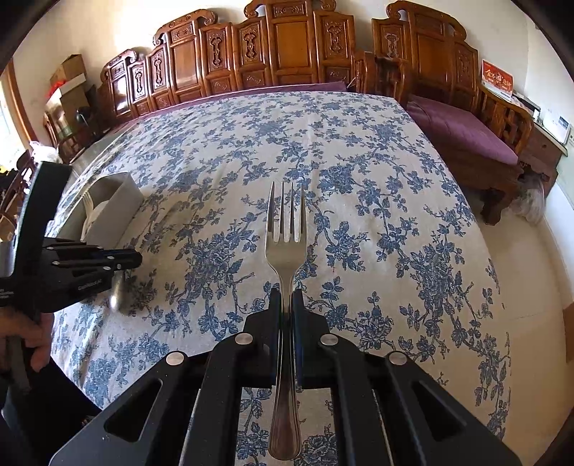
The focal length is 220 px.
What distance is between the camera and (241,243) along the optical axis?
0.753 feet

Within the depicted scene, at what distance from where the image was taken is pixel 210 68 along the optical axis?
1.005 meters

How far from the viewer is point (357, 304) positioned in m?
0.177

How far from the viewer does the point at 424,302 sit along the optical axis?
6.61 inches

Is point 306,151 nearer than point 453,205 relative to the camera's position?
No

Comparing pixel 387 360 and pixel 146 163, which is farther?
pixel 146 163

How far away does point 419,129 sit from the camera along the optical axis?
374mm

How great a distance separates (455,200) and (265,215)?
0.862ft

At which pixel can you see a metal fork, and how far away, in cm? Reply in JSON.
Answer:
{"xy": [286, 256], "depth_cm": 14.0}

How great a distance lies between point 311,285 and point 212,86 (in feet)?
4.741

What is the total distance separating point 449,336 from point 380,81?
0.788 m

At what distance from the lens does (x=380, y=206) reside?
24.3 cm

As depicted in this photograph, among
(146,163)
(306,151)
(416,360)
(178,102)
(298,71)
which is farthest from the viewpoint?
(178,102)

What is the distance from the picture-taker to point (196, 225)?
9.96 inches

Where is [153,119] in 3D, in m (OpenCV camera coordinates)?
(-0.501, -0.462, 0.631)

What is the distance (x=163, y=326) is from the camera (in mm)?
179

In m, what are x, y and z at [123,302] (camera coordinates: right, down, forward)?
(-0.187, 0.070, 0.197)

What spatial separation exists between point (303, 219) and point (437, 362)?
166 millimetres
